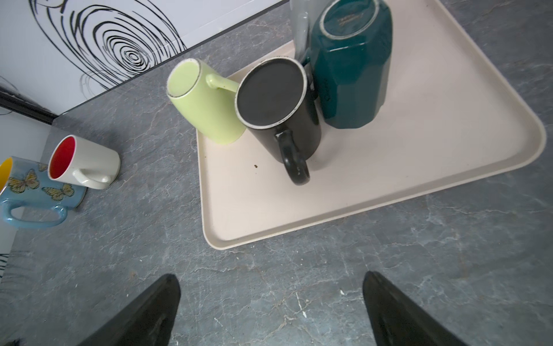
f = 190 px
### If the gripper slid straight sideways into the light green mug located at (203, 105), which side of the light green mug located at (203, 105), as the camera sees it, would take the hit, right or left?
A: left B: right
B

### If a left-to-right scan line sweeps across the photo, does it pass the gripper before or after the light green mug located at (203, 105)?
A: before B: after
B

